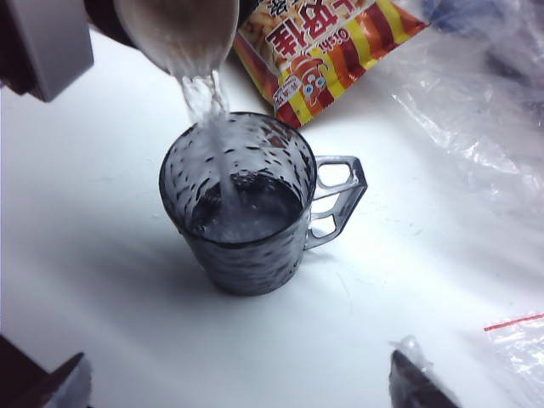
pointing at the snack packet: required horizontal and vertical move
Right: 0.9in, then up: 1.1in.
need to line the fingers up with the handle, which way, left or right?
Right.
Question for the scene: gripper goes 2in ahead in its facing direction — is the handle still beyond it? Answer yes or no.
Yes.
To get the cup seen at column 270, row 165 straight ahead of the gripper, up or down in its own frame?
Down.
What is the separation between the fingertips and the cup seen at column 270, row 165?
Around 6.1in.
